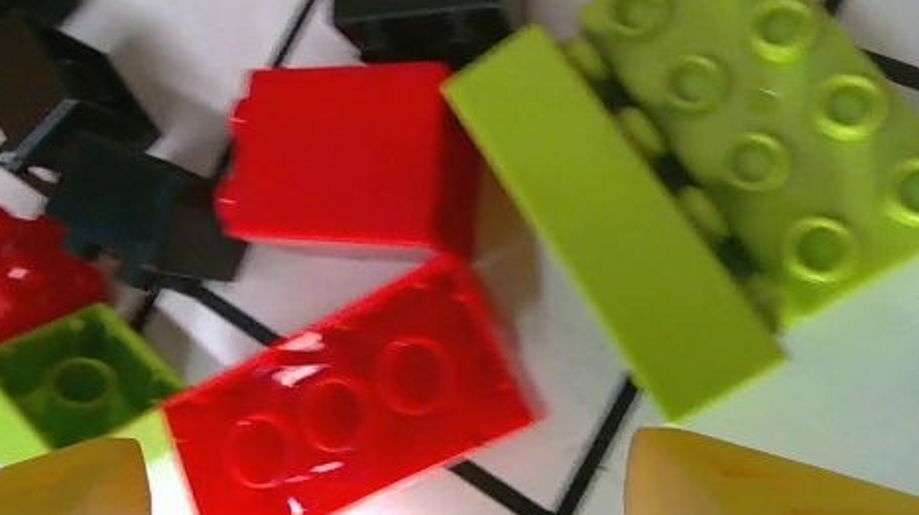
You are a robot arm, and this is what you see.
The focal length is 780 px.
For the slowest grab of the small green brick seen at 691,333, should the gripper parked at the right or left edge of the picture be used? Answer: left
Trimming one side off the image so that the small green brick seen at 691,333 is cut out, which side goes, the right or left? Answer: right
